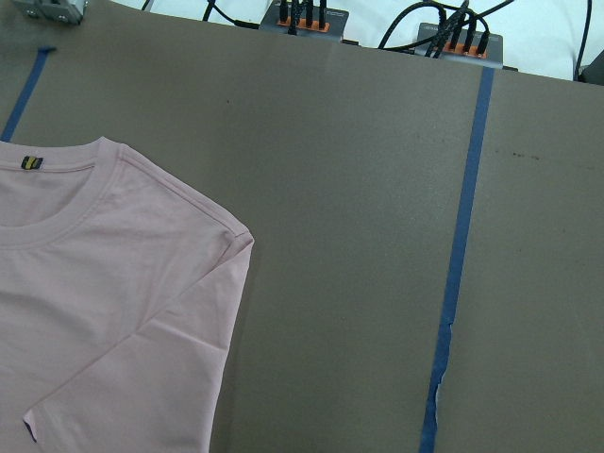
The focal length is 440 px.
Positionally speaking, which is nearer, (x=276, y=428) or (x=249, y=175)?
(x=276, y=428)

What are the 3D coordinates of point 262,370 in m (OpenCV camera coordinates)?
(-0.030, 0.107, 0.322)

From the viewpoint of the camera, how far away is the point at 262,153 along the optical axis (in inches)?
14.62

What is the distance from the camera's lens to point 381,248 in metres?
0.343

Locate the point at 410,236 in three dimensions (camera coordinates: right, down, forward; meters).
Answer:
(0.084, 0.009, 0.344)

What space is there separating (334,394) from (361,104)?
0.779 feet

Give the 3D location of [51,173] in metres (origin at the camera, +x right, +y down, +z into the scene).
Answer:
(-0.217, -0.045, 0.375)

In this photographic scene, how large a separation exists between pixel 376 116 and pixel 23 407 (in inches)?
14.10

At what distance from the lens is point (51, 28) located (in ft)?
1.371

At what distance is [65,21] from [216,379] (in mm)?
354

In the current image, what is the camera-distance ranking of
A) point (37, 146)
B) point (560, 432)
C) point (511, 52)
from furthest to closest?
point (511, 52) → point (37, 146) → point (560, 432)

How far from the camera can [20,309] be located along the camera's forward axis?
34.3 cm

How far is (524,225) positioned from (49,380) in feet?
1.255

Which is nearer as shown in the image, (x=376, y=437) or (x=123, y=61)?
(x=376, y=437)

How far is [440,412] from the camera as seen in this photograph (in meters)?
0.308

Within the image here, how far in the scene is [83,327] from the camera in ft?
1.105

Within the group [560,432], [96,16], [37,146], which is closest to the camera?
[560,432]

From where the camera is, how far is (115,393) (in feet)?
1.054

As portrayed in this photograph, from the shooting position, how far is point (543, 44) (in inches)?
19.54

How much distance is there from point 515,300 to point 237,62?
30.8cm

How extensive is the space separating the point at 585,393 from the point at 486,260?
112 millimetres

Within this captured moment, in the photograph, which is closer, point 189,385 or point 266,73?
point 189,385

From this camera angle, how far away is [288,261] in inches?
13.55
